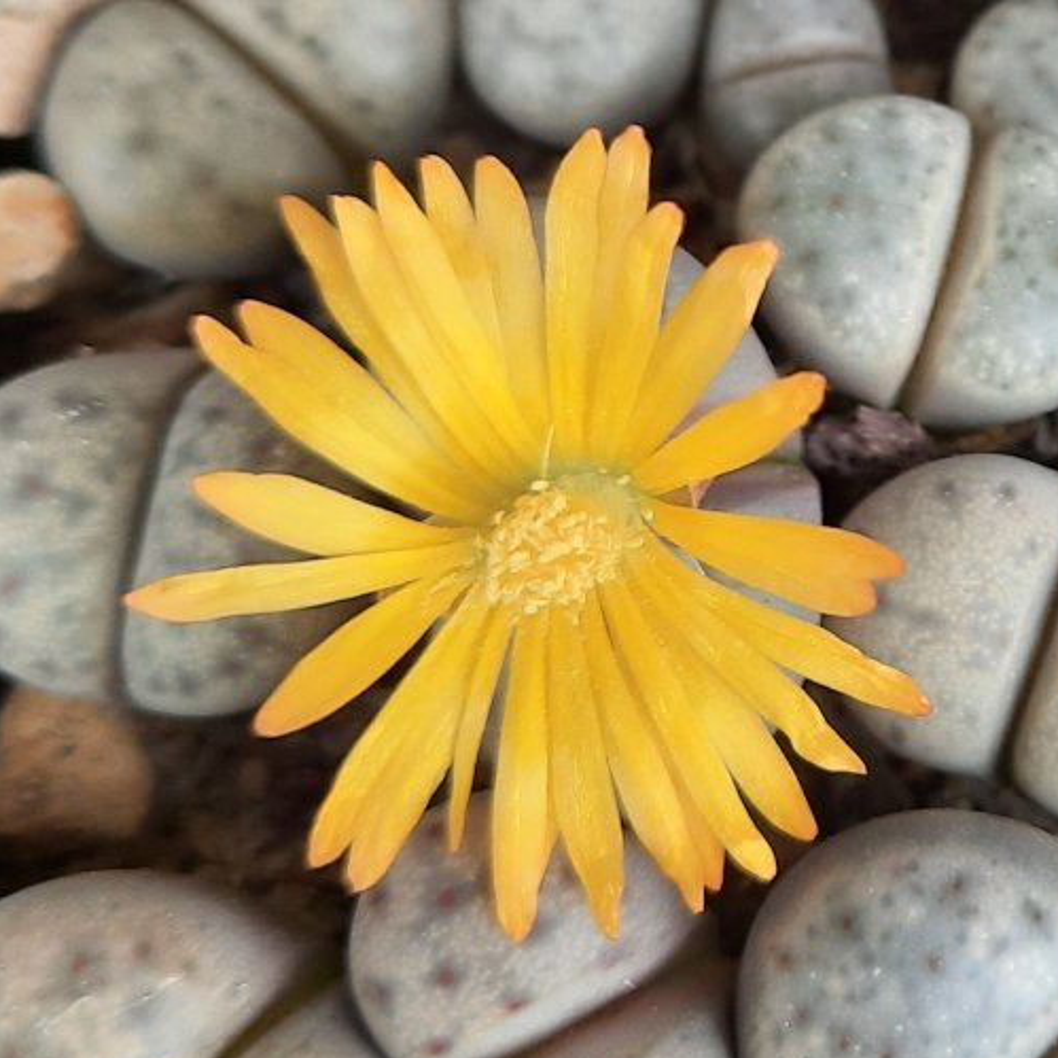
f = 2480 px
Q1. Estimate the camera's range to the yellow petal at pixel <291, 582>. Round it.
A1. I'd estimate 0.10 metres.

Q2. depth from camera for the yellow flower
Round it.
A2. 0.11 metres, roughly.

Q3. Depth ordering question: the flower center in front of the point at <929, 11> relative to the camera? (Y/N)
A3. Y

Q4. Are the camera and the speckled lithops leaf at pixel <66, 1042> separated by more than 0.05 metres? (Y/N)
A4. Y

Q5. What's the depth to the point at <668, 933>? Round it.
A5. The depth is 0.11 metres.

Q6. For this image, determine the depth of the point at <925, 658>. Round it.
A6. Roughly 0.11 metres.

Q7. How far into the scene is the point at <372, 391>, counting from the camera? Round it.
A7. The depth is 0.11 metres.

